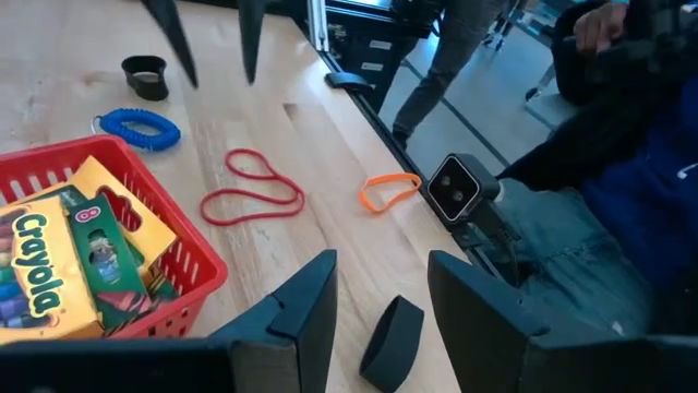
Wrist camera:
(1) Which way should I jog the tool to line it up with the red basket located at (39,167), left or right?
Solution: Going by the photo, left.
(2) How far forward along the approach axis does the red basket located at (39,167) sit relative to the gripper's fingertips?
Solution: Looks like 6.8 cm.
